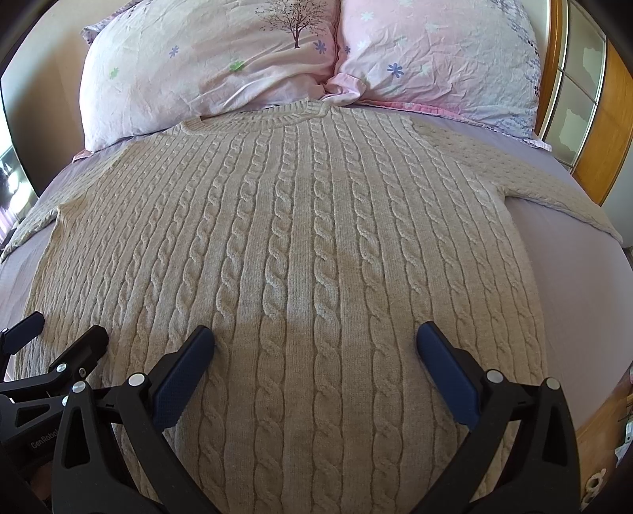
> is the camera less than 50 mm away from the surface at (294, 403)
no
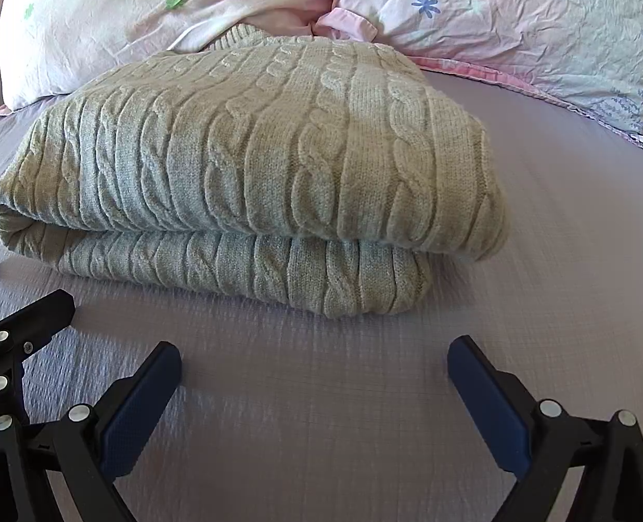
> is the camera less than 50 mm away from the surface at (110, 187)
no
